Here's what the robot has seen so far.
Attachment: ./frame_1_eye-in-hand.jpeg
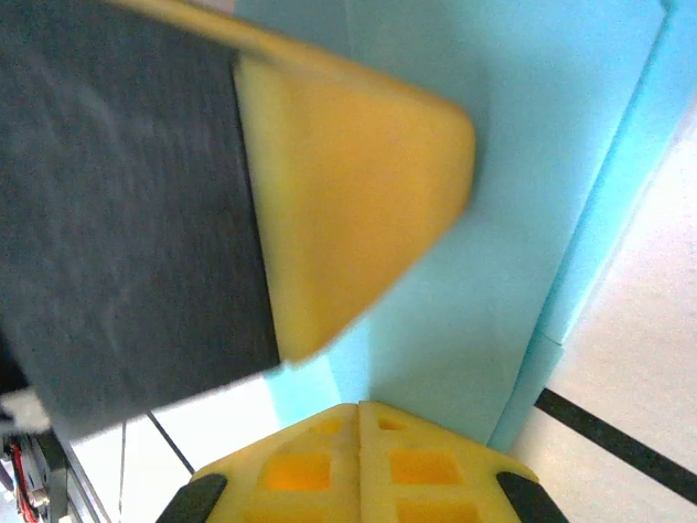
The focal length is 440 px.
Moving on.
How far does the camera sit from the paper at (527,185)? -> Approx. 6.6 cm
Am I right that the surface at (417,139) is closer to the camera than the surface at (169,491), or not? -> Yes
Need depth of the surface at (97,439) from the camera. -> Approx. 22.6 cm
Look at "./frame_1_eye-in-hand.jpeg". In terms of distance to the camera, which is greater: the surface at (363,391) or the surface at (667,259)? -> The surface at (363,391)
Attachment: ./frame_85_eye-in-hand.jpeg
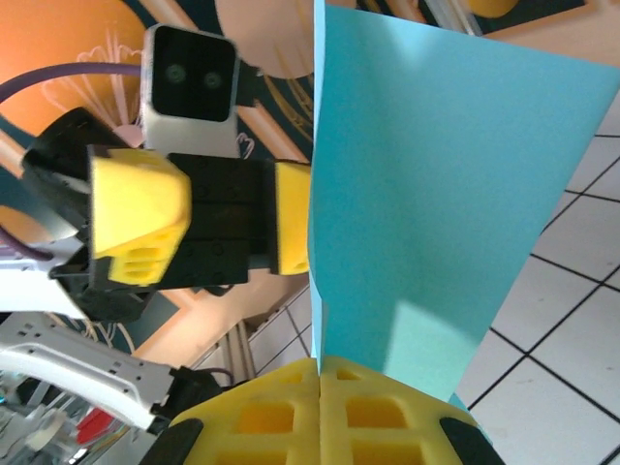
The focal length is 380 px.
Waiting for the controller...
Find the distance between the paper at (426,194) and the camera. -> Approx. 10.5 cm
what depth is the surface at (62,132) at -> Approx. 23.0 cm
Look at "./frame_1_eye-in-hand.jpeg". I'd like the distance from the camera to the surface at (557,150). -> Approx. 6.2 cm
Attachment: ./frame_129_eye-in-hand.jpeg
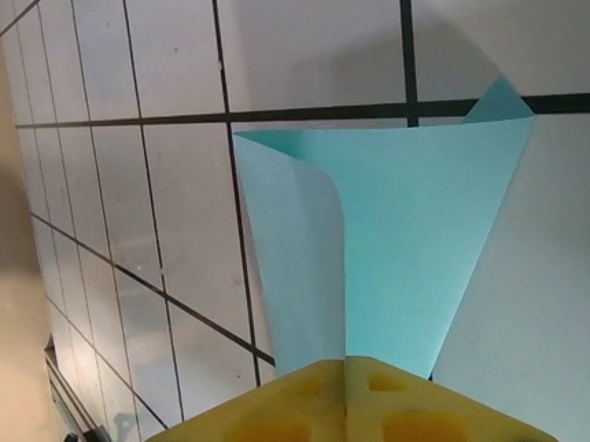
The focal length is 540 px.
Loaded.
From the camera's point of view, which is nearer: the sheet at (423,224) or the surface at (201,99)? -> The sheet at (423,224)
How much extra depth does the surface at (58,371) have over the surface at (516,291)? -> Approx. 57.7 cm
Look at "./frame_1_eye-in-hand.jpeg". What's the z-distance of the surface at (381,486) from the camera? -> Approx. 6.0 cm
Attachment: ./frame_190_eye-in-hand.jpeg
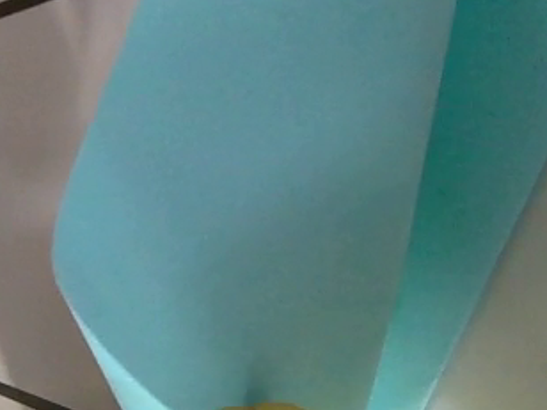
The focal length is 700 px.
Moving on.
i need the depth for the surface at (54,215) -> Approx. 16.3 cm
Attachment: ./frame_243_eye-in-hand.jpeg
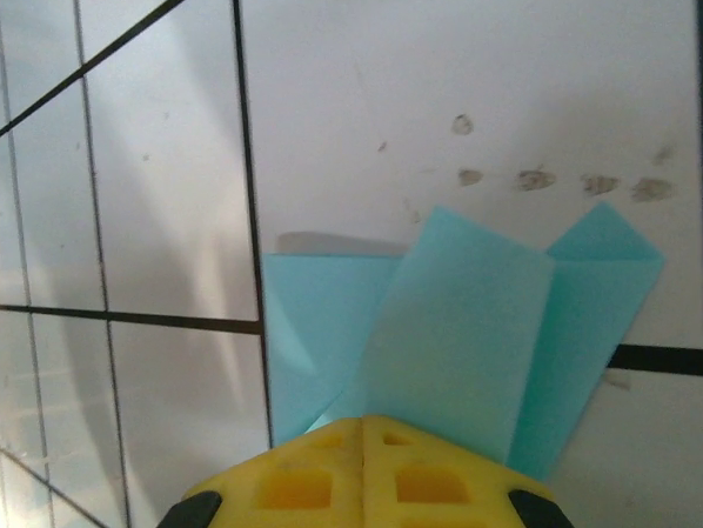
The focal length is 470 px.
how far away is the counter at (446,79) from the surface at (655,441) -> Approx. 7.1 cm
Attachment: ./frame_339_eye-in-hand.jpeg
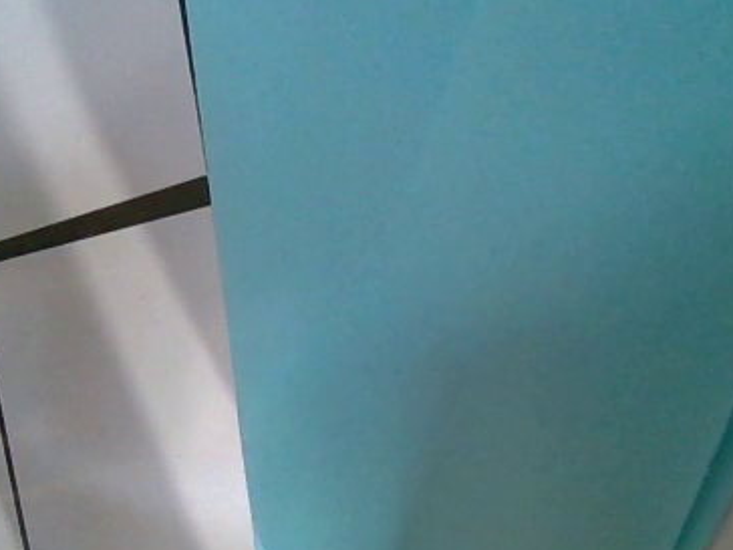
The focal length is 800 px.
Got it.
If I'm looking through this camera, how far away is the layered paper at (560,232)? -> Approx. 6.7 cm
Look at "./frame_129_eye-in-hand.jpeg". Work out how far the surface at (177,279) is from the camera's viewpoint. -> Approx. 29.9 cm
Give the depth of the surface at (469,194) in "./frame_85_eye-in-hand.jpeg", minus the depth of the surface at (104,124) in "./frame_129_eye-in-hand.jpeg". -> -25.1 cm
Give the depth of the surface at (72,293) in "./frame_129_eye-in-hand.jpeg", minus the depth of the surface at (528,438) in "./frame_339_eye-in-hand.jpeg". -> 46.7 cm
